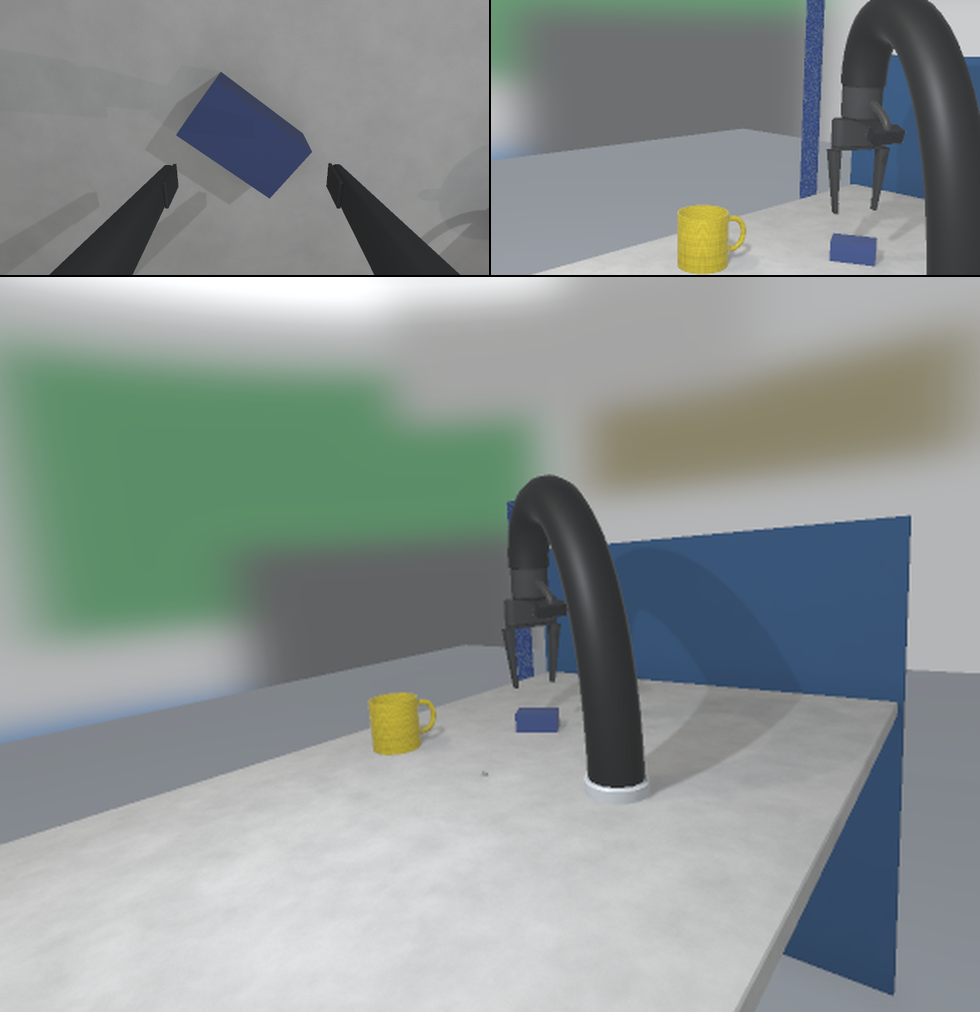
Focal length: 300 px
Distance between the block at pixel [245, 136] and the point at [414, 230] please
Answer: 188 millimetres
How much distance separates the camera from the point at [79, 190]?
Answer: 263 millimetres
Camera distance of the block at pixel [245, 136]?
Answer: 203 millimetres
How far does the point at [322, 187] lie from the point of view of this shot?
Answer: 258 millimetres
Distance from camera to the point at [442, 115]: does it exceed 400 millimetres? True or false?
Answer: false
What's the camera depth reading for the point at [332, 56]?
Answer: 221 millimetres
